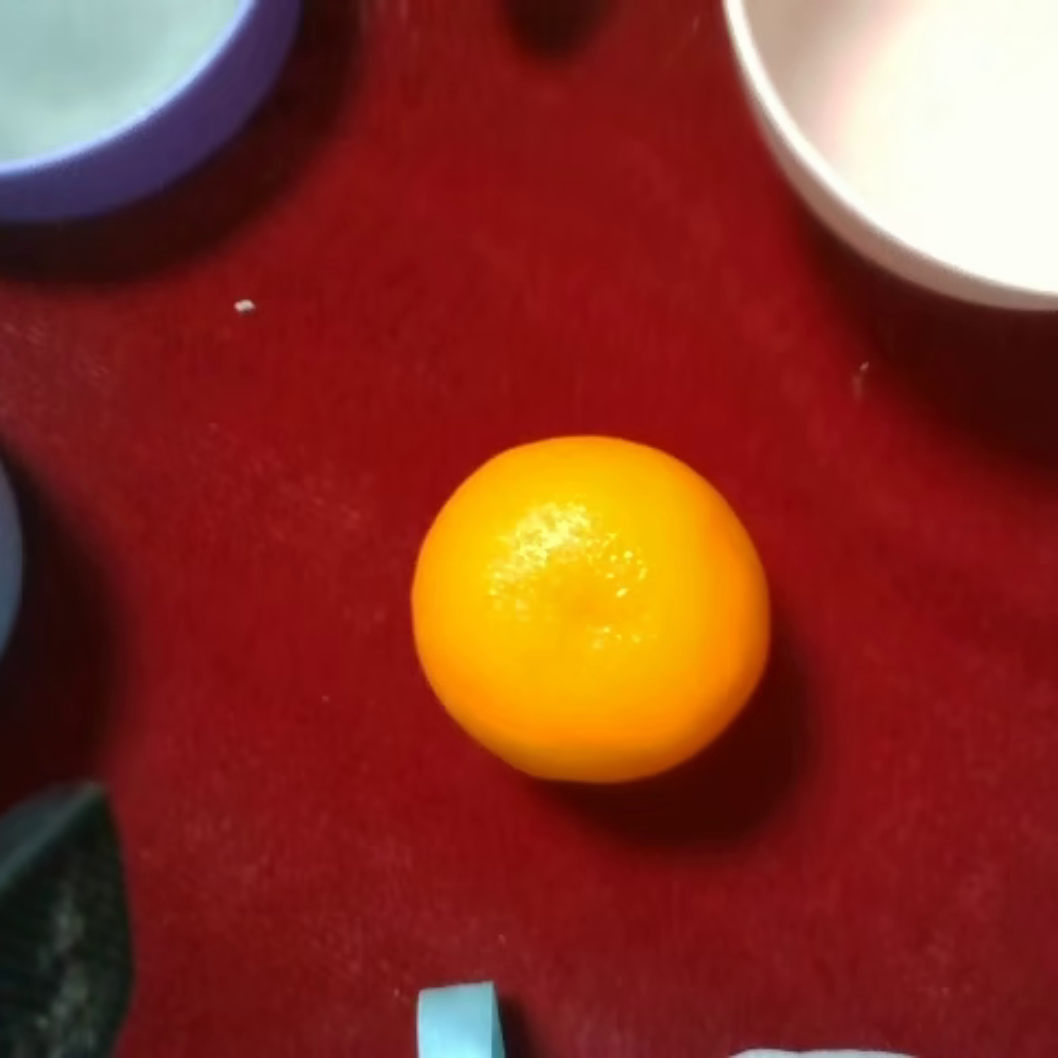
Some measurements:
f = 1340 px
The breadth of the orange is about 3 in.
Of the orange and the pink bowl, the camera is farther from the pink bowl.
